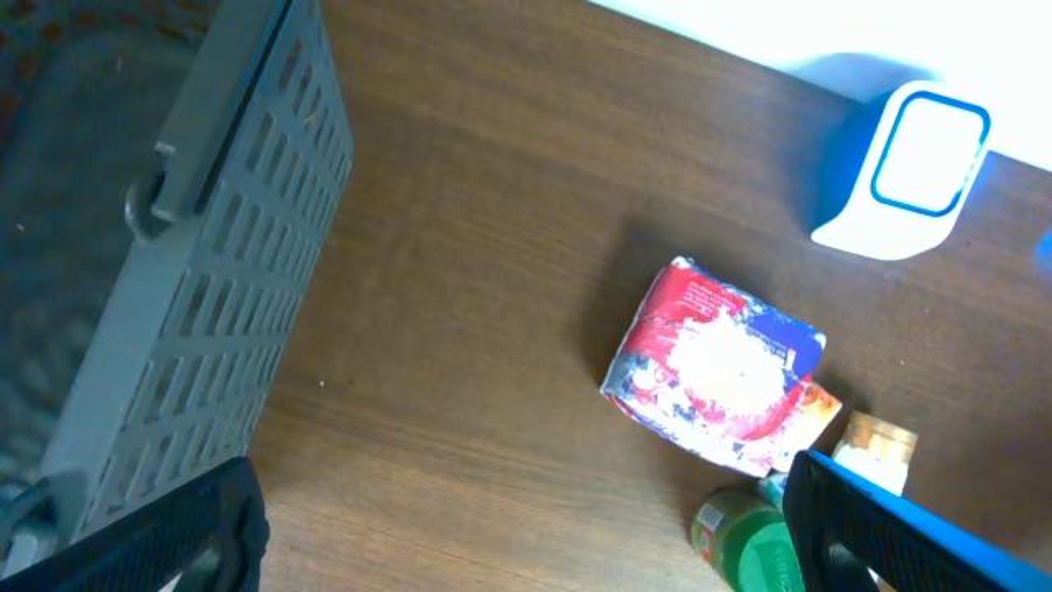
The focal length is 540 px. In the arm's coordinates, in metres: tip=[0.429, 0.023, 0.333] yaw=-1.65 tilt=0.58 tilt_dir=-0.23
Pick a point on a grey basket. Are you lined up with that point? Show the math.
Grey basket: pixel (148, 321)
Where the gripper would land: (484, 386)
Error right in the picture ≈ -0.124 m
Error up in the picture ≈ 0.034 m
Picture right, in the arm's axes = (cos(yaw), sin(yaw)) = (cos(-1.65), sin(-1.65)) = (-0.079, -0.997)
Picture up, in the arm's axes = (-sin(yaw), cos(yaw)) = (0.997, -0.079)
Move = error right * picture right + error up * picture up = -0.124 * (-0.079, -0.997) + 0.034 * (0.997, -0.079) = (0.044, 0.121) m
Goal = tip + move = (0.429, 0.023) + (0.044, 0.121) = (0.473, 0.144) m
Distance to move = sqrt(0.044^2 + 0.121^2) = 0.129 m
Lined up (within 0.02 m)? 0.129 >= 0.02, so no
